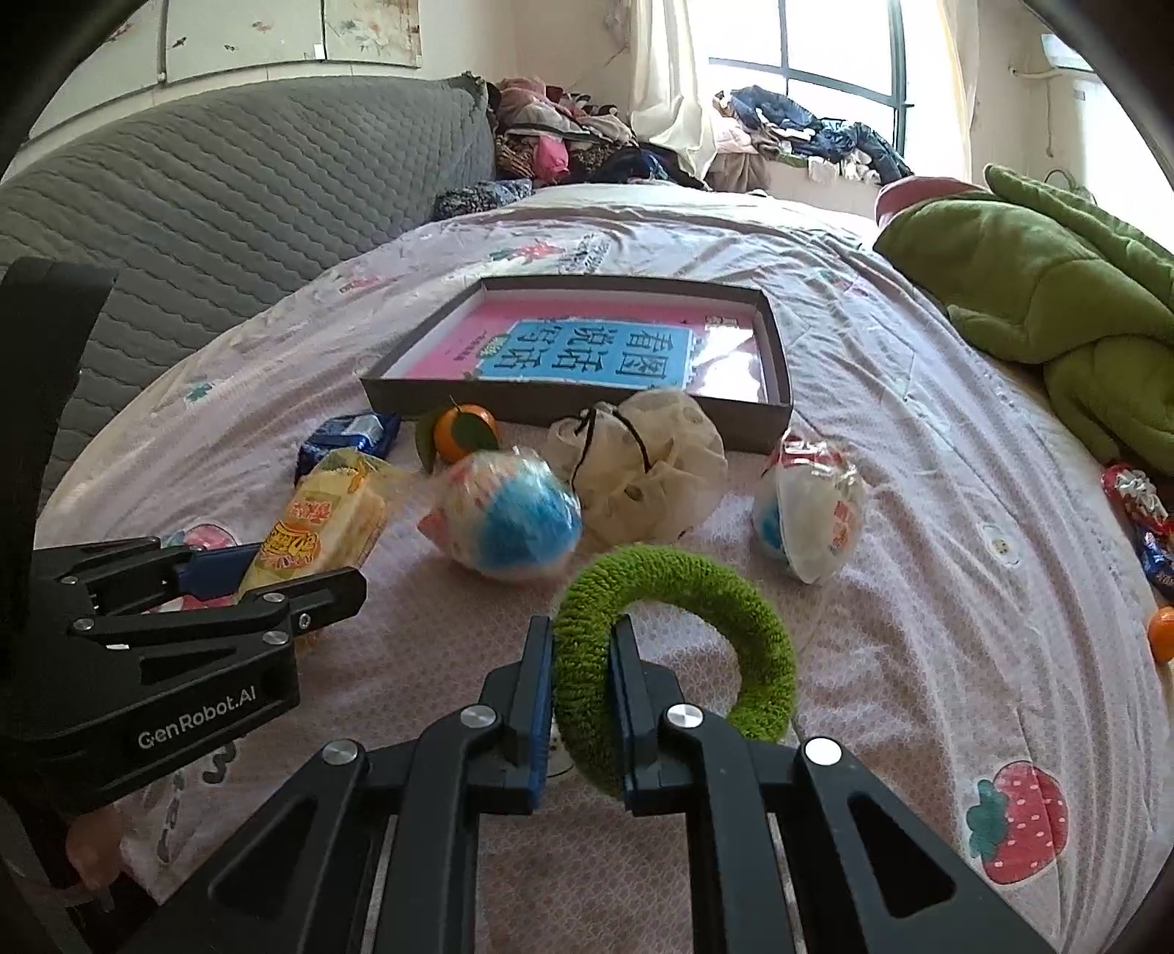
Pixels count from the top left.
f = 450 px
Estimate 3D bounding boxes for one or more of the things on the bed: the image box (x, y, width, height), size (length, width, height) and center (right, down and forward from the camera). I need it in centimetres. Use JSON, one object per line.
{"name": "blue white wrapped ball", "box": [419, 451, 164, 131], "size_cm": [5.8, 4.3, 4.6], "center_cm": [-3.1, 2.2, 17.2]}

